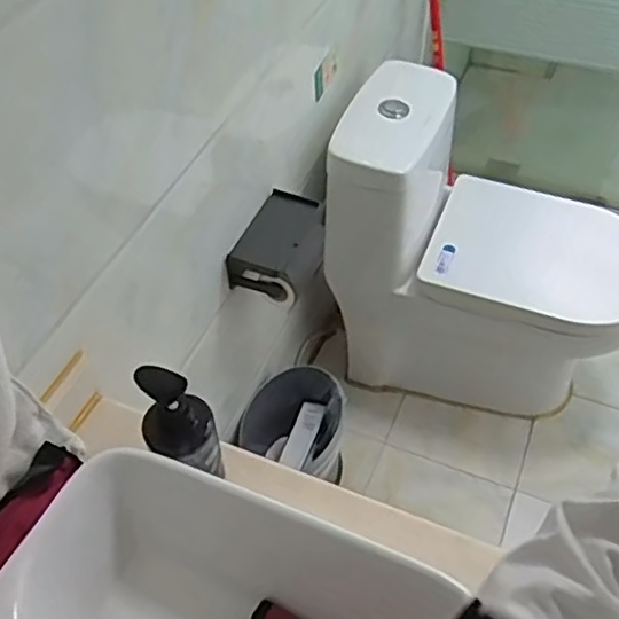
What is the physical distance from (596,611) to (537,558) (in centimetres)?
3.6

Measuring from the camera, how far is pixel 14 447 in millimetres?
700

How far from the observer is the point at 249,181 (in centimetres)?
119.7

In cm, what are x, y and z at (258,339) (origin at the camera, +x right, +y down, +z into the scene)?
(-11.2, 6.8, 149.6)

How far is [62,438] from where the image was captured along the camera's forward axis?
77.1 centimetres

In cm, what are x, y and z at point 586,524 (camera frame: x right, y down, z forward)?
(13.7, 10.9, 36.0)

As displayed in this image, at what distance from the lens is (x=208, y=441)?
2.293 feet

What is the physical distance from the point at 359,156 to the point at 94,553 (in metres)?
0.966

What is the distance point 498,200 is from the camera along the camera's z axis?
1.525 metres

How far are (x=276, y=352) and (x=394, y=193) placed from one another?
456mm

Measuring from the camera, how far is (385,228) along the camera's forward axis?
1312mm

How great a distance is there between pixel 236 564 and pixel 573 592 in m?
0.360

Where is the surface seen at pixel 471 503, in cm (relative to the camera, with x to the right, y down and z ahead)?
(34.1, 41.8, 152.0)

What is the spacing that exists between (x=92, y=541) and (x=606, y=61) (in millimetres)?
1898

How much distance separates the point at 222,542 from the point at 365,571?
131 mm

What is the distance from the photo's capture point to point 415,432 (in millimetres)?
1607

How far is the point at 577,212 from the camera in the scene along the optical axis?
1.472 meters

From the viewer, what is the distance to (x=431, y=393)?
164.4cm
